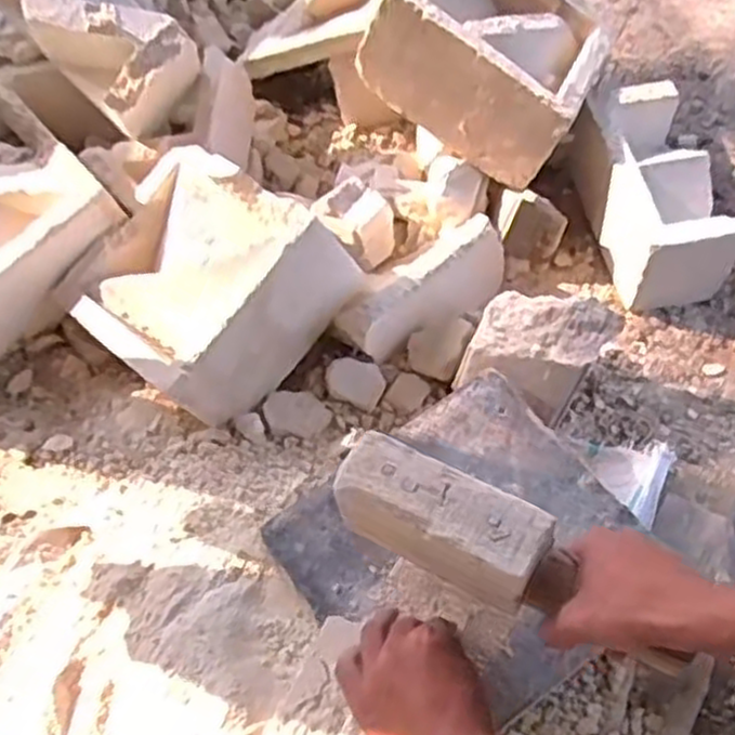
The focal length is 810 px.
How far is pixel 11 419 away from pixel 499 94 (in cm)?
54.2

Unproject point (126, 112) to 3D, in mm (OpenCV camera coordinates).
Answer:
(-215, -226, 829)

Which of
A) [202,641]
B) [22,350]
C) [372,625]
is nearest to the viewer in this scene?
[372,625]

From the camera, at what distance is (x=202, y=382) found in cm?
71.2

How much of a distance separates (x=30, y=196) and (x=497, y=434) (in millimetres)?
482

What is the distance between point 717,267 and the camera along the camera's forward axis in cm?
81.4

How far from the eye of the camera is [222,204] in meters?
0.79

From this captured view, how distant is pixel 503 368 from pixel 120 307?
353 millimetres

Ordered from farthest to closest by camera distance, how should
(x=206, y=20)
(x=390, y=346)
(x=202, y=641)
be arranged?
(x=206, y=20)
(x=390, y=346)
(x=202, y=641)

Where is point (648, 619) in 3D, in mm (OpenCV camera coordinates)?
(158, 142, 422)

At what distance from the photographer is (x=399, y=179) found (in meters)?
0.88

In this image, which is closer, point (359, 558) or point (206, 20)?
point (359, 558)

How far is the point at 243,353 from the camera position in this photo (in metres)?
0.71

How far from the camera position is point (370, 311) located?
73.4 centimetres

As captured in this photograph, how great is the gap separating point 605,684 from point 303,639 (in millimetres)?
239

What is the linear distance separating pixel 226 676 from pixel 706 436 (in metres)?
0.47

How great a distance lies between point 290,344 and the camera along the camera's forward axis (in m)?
0.75

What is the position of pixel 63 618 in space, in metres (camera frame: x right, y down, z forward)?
(-0.235, 0.199, 0.643)

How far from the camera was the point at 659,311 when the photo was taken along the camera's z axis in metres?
0.81

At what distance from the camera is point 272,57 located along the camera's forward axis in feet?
3.15

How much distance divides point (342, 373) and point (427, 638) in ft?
1.06

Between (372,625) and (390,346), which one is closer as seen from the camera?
(372,625)

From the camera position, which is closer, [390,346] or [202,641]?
[202,641]
